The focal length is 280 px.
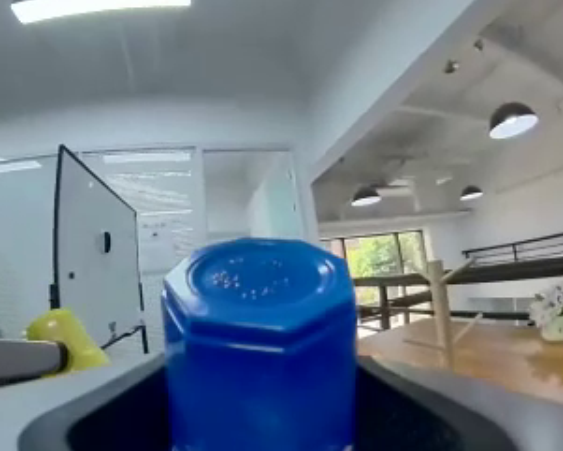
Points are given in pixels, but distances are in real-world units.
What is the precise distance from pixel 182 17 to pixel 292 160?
6.133 feet

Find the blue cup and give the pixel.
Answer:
(260, 386)

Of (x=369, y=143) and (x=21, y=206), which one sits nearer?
(x=21, y=206)

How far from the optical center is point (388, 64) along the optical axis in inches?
64.43

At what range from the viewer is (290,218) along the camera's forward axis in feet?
9.313

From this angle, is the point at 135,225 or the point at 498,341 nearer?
the point at 498,341

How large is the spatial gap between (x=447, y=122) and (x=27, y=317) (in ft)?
22.369

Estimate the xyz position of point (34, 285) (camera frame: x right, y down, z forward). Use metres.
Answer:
(-2.193, 0.543, 1.988)

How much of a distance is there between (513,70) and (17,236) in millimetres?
6695

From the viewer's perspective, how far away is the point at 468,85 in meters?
3.840

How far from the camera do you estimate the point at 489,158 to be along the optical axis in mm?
5905

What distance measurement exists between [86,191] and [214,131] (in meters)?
1.708

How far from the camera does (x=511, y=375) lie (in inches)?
21.95

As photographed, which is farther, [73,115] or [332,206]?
[332,206]

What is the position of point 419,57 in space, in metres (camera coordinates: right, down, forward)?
(0.791, -0.949, 1.375)

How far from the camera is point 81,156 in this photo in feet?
7.504

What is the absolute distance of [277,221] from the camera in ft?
9.323

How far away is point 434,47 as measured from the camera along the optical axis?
1.286 metres
